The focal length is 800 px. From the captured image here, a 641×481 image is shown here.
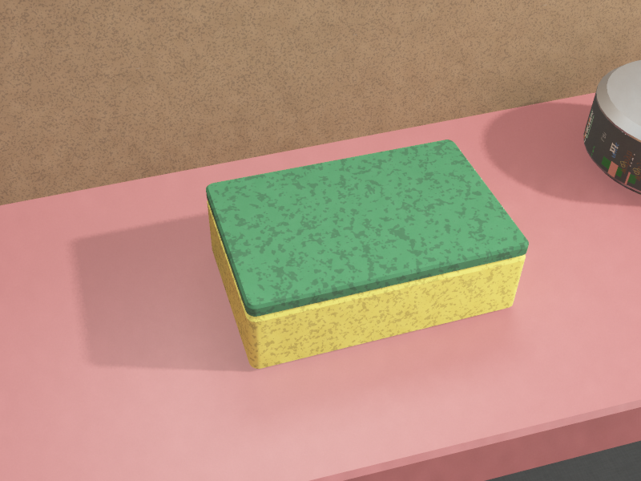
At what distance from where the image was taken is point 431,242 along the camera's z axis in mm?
309

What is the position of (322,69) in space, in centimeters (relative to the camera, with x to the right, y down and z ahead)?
(0.1, -8.3, 38.6)

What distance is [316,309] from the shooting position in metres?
0.294

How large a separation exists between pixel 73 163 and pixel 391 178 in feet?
0.495

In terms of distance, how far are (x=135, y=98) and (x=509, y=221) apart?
17.5 centimetres

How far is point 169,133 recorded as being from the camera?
1.253ft

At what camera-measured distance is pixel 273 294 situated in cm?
28.8

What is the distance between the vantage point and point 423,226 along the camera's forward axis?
31.6cm

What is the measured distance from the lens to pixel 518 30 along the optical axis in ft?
1.345

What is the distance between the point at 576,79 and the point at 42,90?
0.283m

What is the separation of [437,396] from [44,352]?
15.4cm

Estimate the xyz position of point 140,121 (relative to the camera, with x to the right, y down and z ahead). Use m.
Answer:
(-0.084, -0.055, 0.372)

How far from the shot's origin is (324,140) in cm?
41.6

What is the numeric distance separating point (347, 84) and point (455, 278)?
5.26 inches

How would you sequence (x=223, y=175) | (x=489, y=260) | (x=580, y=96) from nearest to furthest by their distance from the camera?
(x=489, y=260)
(x=223, y=175)
(x=580, y=96)

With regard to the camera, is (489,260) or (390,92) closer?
(489,260)

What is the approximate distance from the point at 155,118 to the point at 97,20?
0.056 meters

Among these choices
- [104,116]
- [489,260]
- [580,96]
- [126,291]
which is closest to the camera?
[489,260]

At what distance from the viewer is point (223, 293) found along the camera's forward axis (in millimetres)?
338

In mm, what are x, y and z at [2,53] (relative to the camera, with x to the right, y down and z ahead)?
(-131, -77, 330)

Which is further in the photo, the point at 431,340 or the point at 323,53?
the point at 323,53

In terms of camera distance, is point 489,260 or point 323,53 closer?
point 489,260

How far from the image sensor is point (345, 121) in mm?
412
